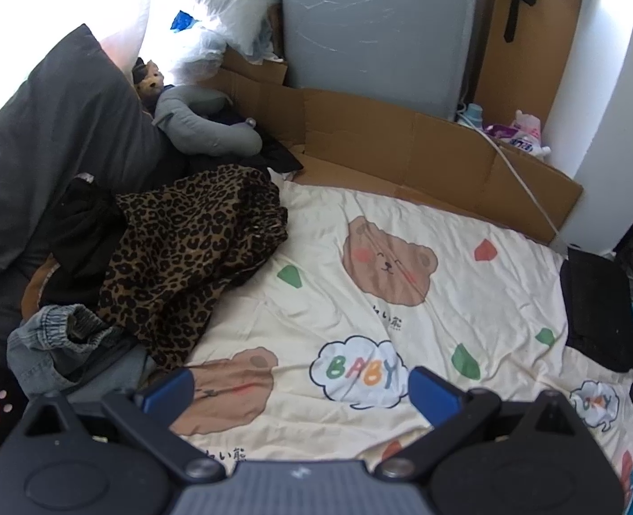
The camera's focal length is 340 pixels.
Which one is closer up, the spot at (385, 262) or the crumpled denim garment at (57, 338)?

crumpled denim garment at (57, 338)

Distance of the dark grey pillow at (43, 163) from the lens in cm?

32.0

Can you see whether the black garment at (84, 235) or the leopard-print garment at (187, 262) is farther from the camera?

leopard-print garment

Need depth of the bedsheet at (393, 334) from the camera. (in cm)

40.8

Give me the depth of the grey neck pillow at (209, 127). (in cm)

49.8

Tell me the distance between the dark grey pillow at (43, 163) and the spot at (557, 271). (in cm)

80.7

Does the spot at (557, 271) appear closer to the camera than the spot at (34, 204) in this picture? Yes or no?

No.

